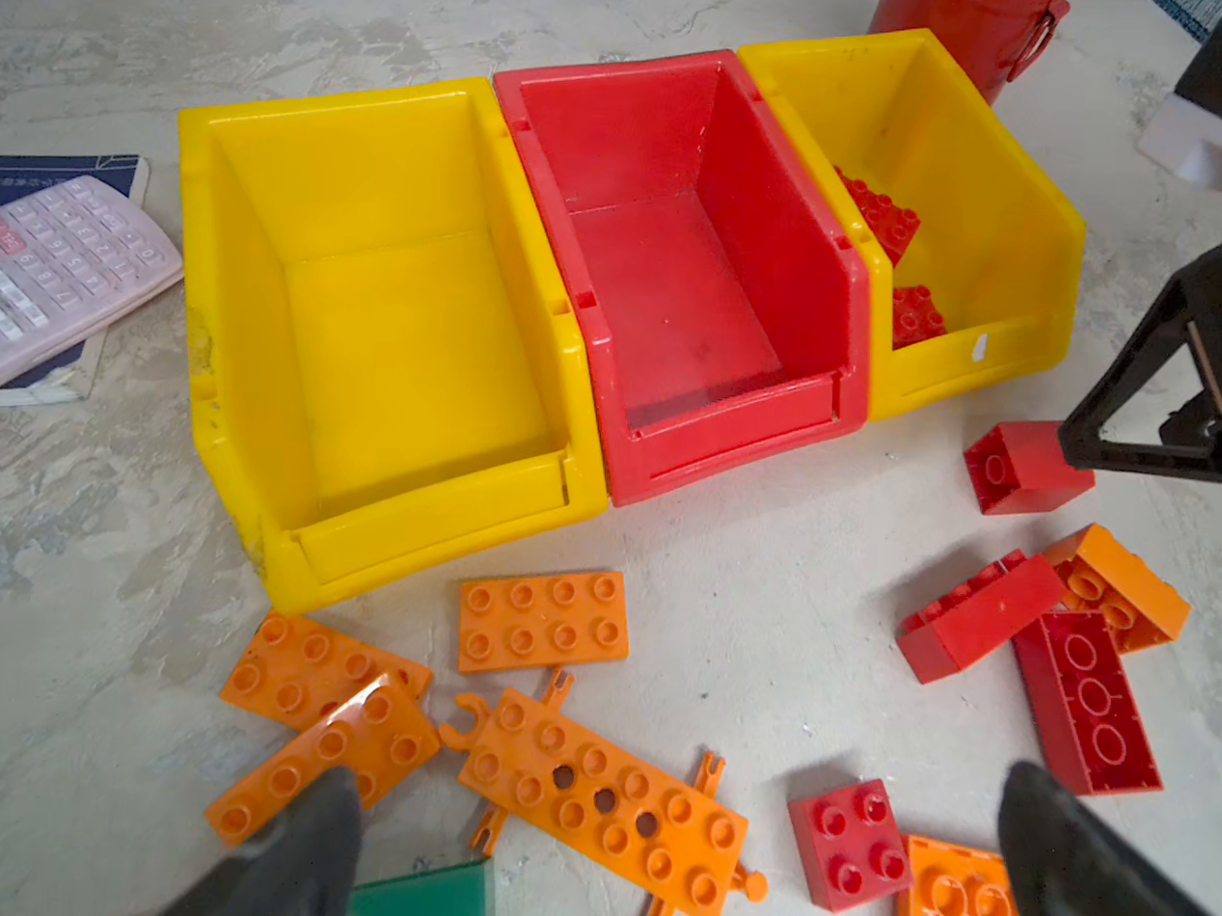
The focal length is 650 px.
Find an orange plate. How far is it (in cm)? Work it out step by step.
Position in the image: (531, 619)
Edge pixels: (460, 628), (625, 614)
Apparent size = sqrt((625 - 460)^2 + (628 - 614)^2) = 166 px
Physical size ≈ 6.2 cm
Depth = focal length * physical size / apparent size = 650 * 6.2 / 166 = 24.3 cm
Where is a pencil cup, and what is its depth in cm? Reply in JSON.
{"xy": [994, 13], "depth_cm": 34.5}
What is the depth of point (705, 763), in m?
0.239
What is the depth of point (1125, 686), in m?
0.262
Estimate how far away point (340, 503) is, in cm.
26.8
